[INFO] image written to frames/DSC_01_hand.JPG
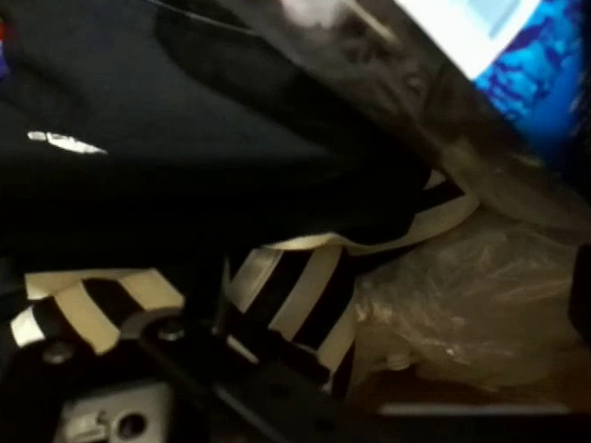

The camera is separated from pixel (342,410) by 9 cm.
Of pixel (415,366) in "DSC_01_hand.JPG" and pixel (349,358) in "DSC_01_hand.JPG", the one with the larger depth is pixel (415,366) in "DSC_01_hand.JPG".
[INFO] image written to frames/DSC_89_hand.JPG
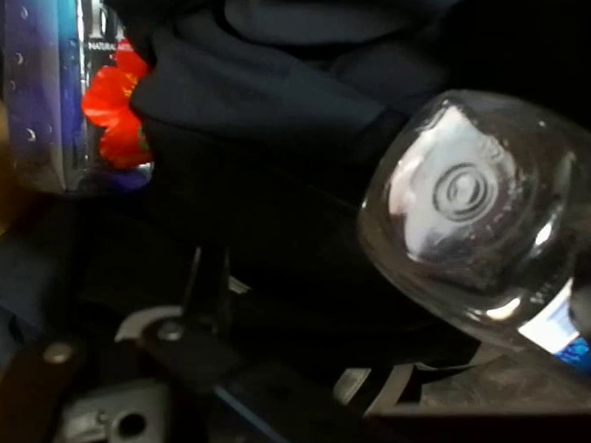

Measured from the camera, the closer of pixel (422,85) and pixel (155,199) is pixel (422,85).
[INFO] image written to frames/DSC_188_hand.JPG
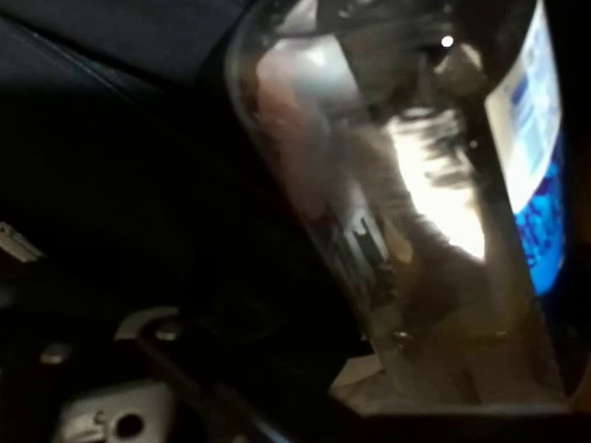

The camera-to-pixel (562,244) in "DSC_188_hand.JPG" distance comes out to 15 cm.
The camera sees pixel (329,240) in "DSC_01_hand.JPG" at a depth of 21 cm.
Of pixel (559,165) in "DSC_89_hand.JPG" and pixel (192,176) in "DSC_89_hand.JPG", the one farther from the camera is pixel (192,176) in "DSC_89_hand.JPG".
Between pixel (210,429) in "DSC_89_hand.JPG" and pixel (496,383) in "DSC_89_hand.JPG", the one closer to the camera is pixel (210,429) in "DSC_89_hand.JPG".
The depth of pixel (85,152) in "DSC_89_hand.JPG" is 31 cm.
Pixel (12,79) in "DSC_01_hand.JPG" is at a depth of 24 cm.
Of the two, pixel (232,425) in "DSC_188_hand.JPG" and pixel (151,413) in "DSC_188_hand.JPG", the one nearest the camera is pixel (232,425) in "DSC_188_hand.JPG".
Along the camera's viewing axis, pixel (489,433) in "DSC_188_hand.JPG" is 9 cm out.
